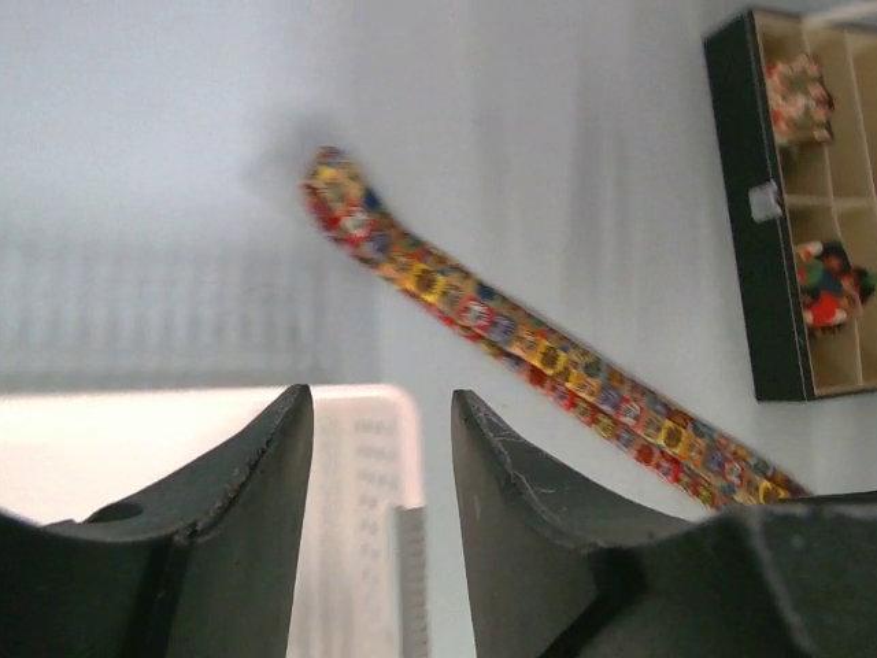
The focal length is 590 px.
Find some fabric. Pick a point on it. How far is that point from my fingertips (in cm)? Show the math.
Where the fingertips would meet: pixel (376, 400), depth ≈ 14.9 cm
Fabric: pixel (795, 85), depth ≈ 48.3 cm
Forward = object depth − fingertip depth = 48.3 − 14.9 = 33.4 cm
Right of the fingertips ≈ 34.1 cm
Down from the fingertips ≈ -22.1 cm
Total distance = √(forward² + right² + down²) = √(33.4² + 34.1² + (-22.1)²) = 52.6 cm
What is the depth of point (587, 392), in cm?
43.9
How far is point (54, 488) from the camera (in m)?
0.322
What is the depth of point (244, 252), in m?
0.374
